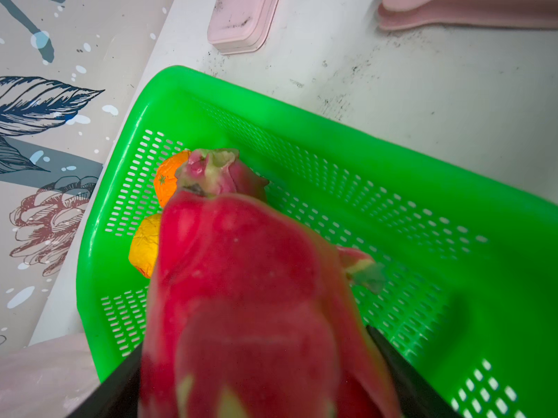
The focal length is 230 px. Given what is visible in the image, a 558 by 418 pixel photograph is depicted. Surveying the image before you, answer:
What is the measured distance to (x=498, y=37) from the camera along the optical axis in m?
0.176

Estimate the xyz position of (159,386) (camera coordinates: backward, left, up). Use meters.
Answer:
(-0.061, 0.032, -0.044)

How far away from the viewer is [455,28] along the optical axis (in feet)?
0.625

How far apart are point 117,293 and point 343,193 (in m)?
0.276

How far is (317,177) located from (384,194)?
64 mm

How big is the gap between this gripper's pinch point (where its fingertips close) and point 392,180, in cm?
8.9

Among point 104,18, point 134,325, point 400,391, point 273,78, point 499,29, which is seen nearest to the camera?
point 400,391

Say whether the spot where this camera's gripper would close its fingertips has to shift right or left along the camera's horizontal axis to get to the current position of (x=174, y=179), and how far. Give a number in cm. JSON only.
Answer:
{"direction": "left", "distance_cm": 10.1}

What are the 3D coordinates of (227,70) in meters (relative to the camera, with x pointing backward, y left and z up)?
(-0.324, 0.073, 0.183)

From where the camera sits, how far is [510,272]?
0.116 metres

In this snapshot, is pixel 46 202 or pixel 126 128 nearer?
pixel 126 128

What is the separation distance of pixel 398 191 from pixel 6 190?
0.659 m

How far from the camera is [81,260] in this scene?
0.267m

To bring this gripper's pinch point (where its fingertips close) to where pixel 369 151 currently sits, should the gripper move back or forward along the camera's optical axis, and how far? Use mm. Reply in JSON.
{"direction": "forward", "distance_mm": 20}

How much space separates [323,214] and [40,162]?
561 mm

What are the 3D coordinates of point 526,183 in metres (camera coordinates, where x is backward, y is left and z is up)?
(-0.159, -0.157, 0.016)

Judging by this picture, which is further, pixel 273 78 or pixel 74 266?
pixel 74 266

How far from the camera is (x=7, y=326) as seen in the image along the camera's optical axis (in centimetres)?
54.1

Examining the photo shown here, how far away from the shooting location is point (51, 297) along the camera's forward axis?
21.56 inches

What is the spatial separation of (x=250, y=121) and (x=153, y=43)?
45.4cm

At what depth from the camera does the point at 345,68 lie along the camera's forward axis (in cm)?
23.4

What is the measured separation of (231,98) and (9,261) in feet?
2.168

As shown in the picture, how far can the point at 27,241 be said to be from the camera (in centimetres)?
48.4

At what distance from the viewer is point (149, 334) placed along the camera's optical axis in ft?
0.230

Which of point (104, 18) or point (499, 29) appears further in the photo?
point (104, 18)

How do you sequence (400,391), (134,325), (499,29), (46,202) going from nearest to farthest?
(400,391)
(499,29)
(134,325)
(46,202)

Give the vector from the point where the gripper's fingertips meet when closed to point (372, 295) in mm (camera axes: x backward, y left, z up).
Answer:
(-96, -80, -15)
